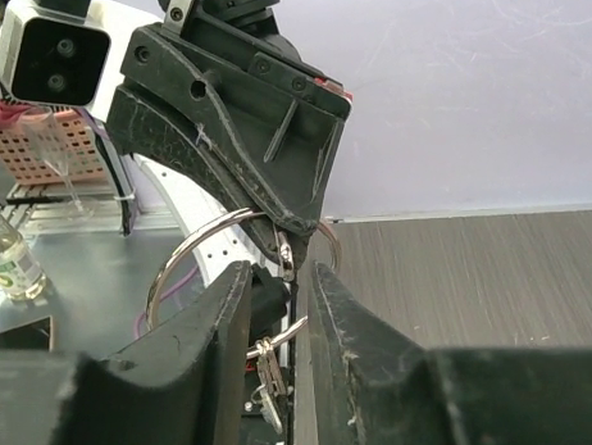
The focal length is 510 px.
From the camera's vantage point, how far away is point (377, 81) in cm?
76.3

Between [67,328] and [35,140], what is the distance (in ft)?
1.121

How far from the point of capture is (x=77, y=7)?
0.224 meters

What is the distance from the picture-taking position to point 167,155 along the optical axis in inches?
8.73

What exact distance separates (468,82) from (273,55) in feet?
2.003

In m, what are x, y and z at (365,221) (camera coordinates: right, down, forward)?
(0.119, -0.003, 0.868)

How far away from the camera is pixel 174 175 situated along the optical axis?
572 millimetres

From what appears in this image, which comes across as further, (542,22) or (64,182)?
(64,182)

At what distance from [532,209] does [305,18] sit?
19.41 inches

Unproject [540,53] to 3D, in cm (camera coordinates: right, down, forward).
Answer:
(35.3, -24.5, 72.5)

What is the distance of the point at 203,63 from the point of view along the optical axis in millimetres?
217

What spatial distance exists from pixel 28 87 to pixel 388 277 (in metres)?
0.623

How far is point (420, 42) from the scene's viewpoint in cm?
72.0

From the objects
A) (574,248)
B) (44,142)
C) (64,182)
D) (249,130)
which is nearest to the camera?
(249,130)

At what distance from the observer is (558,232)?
811 millimetres

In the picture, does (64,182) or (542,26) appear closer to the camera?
(542,26)

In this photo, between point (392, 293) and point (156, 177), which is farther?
point (392, 293)

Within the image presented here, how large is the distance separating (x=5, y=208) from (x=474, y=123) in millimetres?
887

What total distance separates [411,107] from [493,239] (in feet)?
0.816

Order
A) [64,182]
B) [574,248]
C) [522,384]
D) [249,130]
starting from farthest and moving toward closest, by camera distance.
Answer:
[64,182] > [574,248] > [249,130] > [522,384]

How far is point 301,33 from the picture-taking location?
28.20 inches

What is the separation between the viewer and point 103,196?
959mm

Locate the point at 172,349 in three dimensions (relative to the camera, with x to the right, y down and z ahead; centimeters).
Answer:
(-2.0, 2.1, 8.2)
